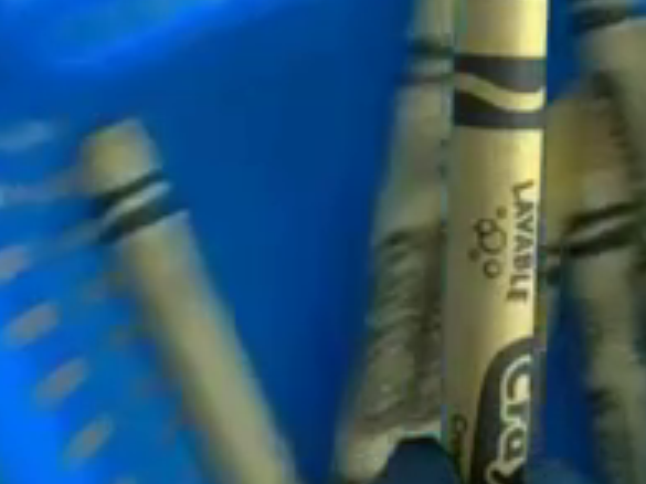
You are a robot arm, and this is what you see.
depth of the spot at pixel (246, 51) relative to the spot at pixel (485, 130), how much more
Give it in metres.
Roughly 0.057 m farther from the camera.
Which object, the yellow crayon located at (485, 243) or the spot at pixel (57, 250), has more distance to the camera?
The spot at pixel (57, 250).
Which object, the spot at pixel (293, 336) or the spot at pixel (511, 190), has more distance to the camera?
The spot at pixel (293, 336) is the more distant one.
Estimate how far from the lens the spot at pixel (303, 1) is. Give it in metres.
It's about 0.153 m away.
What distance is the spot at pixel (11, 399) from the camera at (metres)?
Close to 0.105 m.
